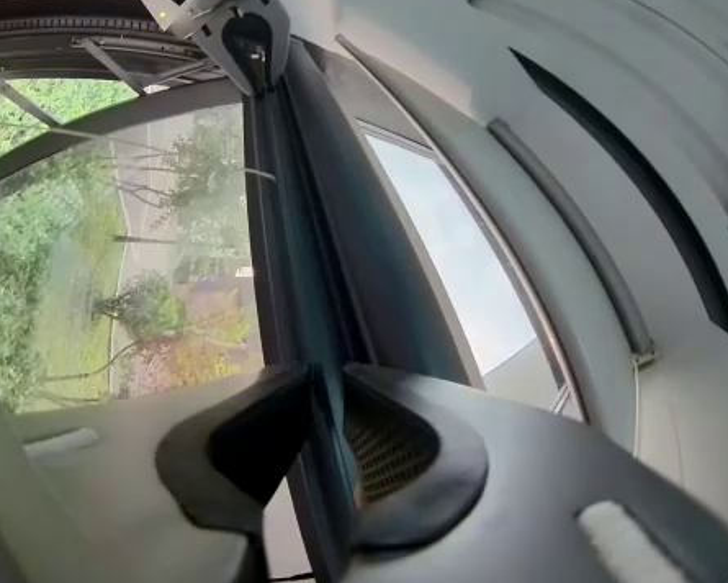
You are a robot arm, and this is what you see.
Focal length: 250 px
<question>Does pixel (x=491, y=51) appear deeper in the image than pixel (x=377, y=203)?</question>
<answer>yes</answer>
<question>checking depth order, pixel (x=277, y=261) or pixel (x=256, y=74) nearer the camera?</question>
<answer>pixel (x=277, y=261)</answer>
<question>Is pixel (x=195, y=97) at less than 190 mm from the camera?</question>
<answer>no</answer>
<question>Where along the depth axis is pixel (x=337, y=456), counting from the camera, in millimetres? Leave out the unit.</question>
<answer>113</answer>
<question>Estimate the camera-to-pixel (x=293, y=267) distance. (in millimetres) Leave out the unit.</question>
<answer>135</answer>
